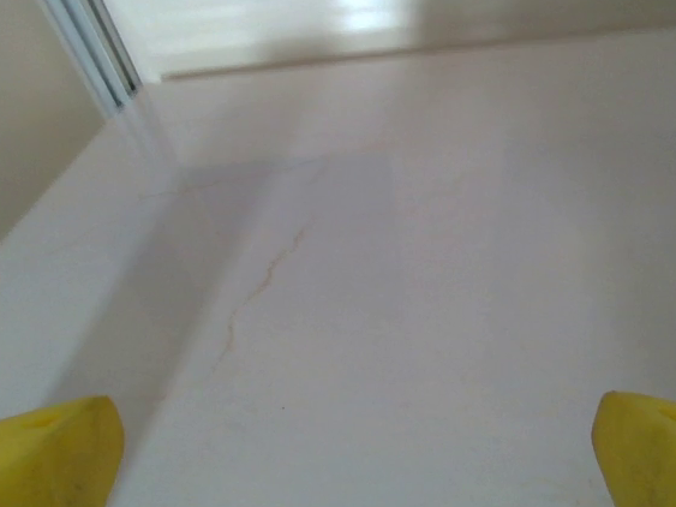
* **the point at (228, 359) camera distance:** 21.8 cm
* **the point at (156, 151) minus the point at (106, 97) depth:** -11.0 cm
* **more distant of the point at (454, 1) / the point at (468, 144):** the point at (454, 1)
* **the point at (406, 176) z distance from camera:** 29.3 cm
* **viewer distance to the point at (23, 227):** 32.8 cm
